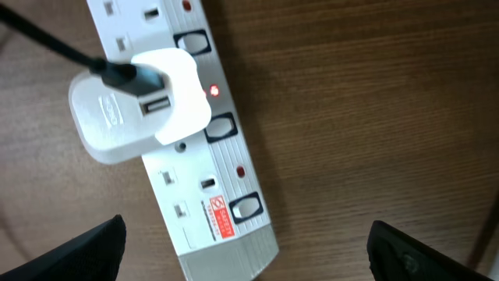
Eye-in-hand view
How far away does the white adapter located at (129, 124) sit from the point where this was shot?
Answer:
about 4.8 inches
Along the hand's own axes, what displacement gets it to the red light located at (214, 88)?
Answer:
left by 0.8 inches; up by 1.4 inches; forward by 3.4 inches
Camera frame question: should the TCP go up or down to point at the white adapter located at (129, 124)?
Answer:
up
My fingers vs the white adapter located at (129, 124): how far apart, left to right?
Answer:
left by 2.3 inches
